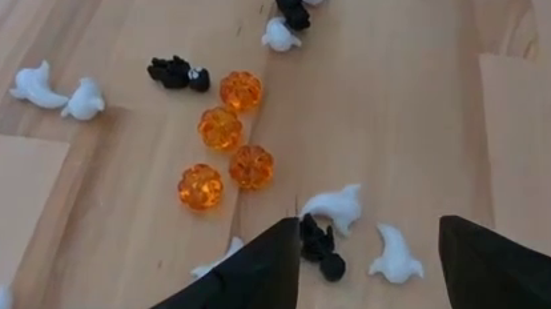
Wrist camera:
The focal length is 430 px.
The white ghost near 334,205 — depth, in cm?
22 cm
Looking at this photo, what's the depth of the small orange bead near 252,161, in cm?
23 cm
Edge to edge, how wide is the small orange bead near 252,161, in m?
0.02 m
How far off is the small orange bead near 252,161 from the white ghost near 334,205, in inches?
2 in
